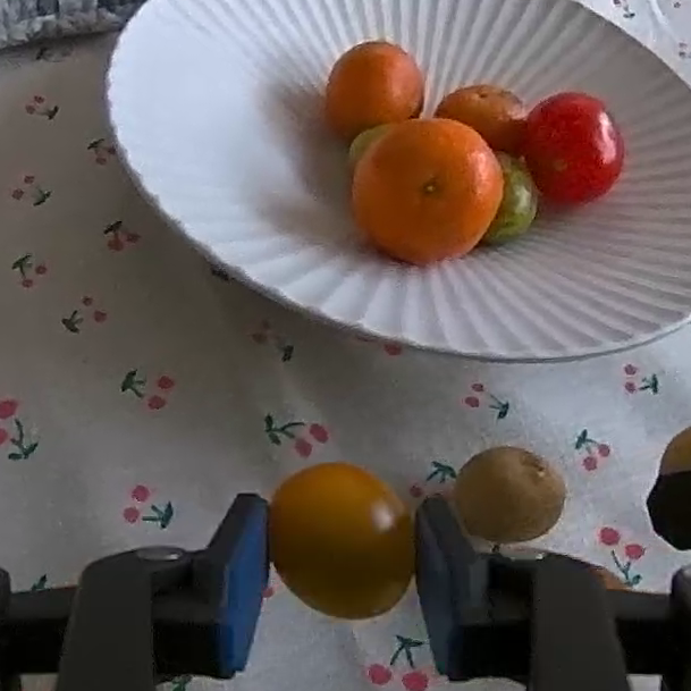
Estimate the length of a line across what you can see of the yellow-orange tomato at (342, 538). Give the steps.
Physical size ≈ 2.8 cm
Edges: (342, 462), (342, 618)
Apparent size = 618 − 462 = 156 px
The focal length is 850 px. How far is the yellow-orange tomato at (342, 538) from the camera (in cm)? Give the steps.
Depth = focal length × physical size / apparent size = 850 × 2.8 / 156 = 15.3 cm
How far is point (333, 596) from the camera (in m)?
0.143
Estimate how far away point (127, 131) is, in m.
0.228
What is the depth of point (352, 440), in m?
0.222
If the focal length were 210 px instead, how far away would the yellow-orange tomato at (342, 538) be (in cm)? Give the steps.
Depth = focal length × physical size / apparent size = 210 × 2.8 / 156 = 3.8 cm
